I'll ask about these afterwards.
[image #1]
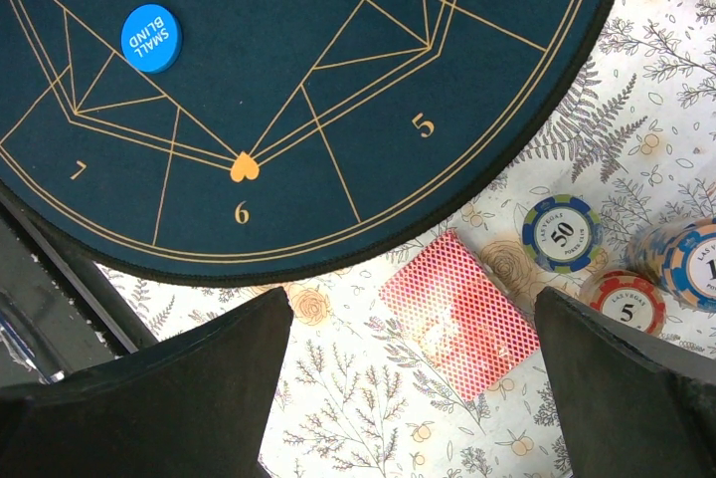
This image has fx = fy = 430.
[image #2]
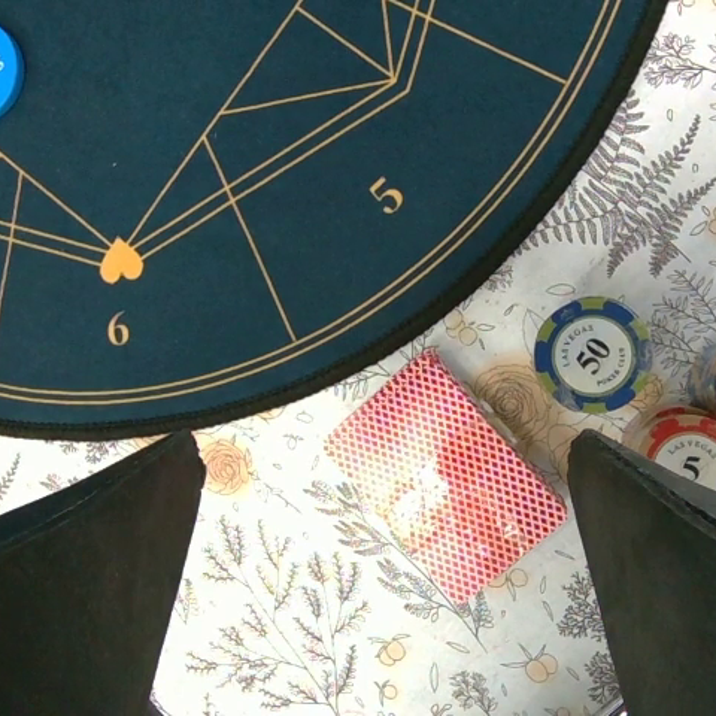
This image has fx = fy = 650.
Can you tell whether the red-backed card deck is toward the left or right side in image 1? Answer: right
